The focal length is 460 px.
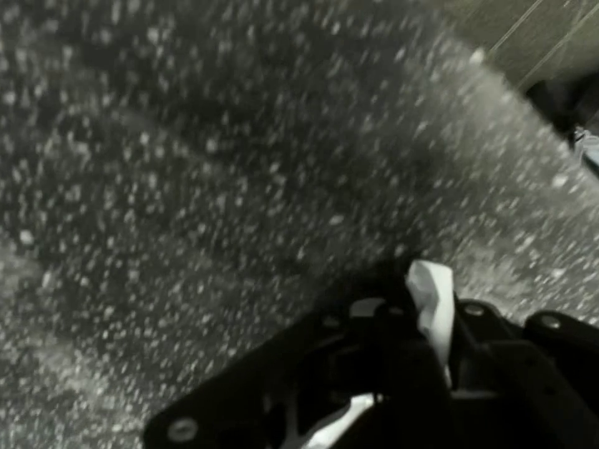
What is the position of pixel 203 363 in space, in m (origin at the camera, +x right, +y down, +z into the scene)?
(-0.039, 0.057, 0.189)

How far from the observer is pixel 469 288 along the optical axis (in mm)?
176

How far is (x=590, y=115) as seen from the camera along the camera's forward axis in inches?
33.70

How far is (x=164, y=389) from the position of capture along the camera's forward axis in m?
0.196

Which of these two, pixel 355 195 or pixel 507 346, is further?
pixel 355 195

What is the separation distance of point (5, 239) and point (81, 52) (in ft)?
0.226

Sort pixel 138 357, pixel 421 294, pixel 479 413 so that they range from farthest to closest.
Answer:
pixel 138 357, pixel 421 294, pixel 479 413

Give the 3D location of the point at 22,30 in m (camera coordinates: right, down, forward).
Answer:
(-0.070, -0.049, 0.121)

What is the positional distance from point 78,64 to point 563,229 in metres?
0.167

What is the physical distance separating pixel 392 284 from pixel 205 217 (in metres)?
0.065

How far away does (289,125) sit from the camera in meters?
0.138

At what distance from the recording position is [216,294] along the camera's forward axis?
170mm

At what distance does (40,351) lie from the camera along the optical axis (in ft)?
0.590

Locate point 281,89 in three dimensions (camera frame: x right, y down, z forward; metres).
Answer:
(-0.005, -0.039, 0.132)

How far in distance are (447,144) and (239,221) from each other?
0.237 feet

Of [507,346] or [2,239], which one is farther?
[2,239]

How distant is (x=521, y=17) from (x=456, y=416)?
1.050 metres

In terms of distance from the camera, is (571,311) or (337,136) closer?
(337,136)

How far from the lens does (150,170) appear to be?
143 mm

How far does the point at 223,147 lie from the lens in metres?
0.140

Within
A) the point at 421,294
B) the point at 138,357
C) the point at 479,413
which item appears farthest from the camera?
the point at 138,357

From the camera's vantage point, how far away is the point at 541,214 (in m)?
0.160
